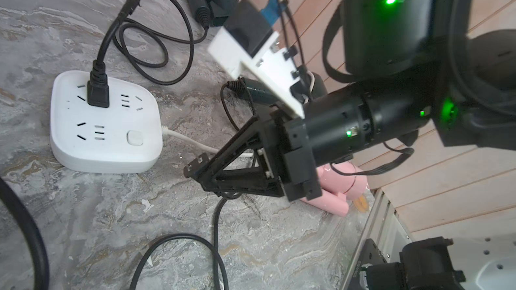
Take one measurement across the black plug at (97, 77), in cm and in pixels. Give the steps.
Real size ~ 4.2 cm
Endpoints: (97, 60), (98, 106)
Size in pixels = sqrt((98 - 97)**2 + (106 - 60)**2) = 46 px
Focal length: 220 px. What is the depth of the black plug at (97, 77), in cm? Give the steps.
Depth = focal length * real size / size in pixels = 220 * 4.2 / 46 = 20.1 cm
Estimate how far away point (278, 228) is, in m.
0.331
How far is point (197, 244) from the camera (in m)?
0.252
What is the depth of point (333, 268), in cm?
36.8
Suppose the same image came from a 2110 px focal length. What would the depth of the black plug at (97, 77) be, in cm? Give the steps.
Depth = focal length * real size / size in pixels = 2110 * 4.2 / 46 = 192.7 cm
